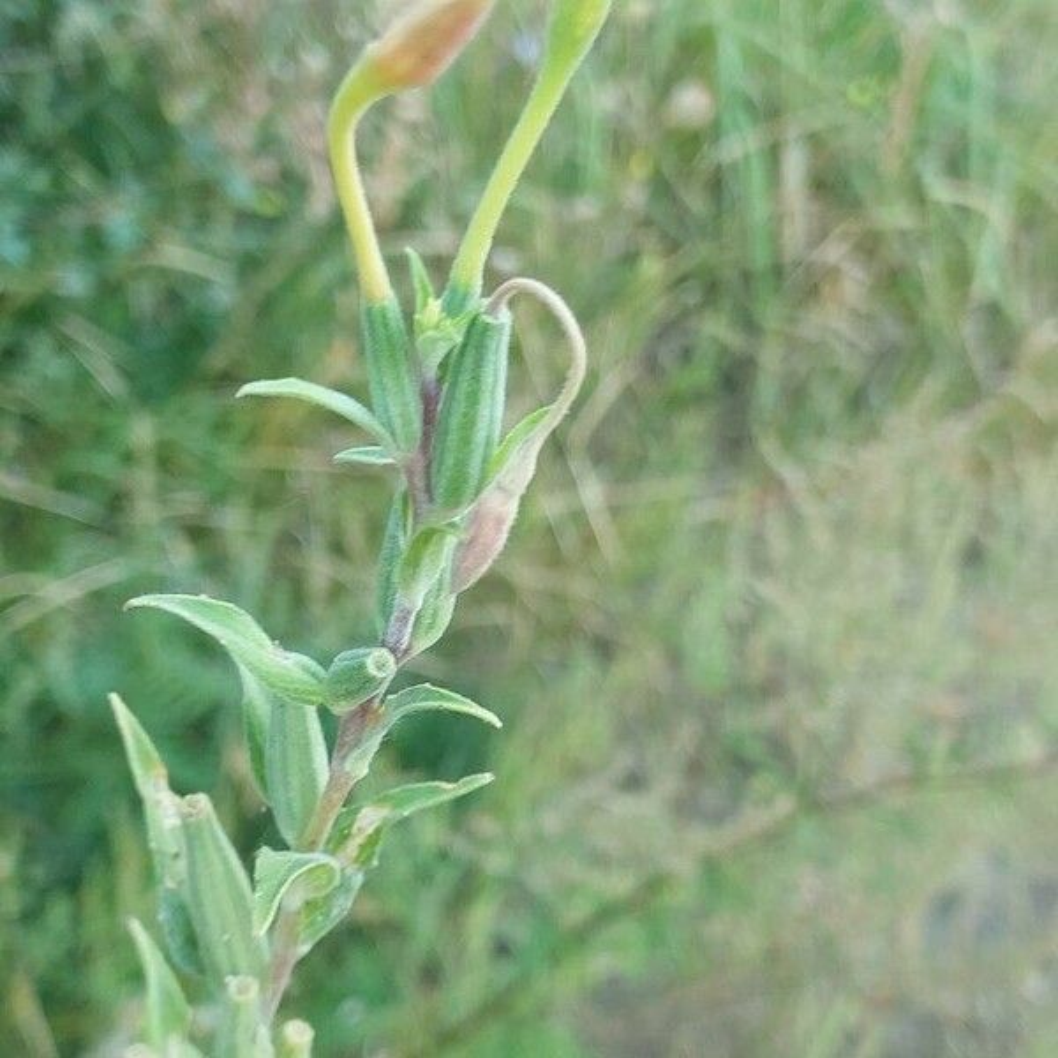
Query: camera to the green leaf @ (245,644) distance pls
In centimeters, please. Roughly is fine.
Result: The camera is 23 cm from the green leaf @ (245,644).
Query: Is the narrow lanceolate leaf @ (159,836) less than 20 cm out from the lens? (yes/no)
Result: No.
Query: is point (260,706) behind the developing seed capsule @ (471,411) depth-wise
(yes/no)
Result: Yes.
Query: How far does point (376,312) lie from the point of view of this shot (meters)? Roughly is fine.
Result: Point (376,312) sits about 0.21 m away.
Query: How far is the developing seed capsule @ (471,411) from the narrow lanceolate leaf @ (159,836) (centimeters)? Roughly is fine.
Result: That's roughly 8 cm.
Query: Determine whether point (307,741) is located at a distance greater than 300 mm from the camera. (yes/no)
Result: No.
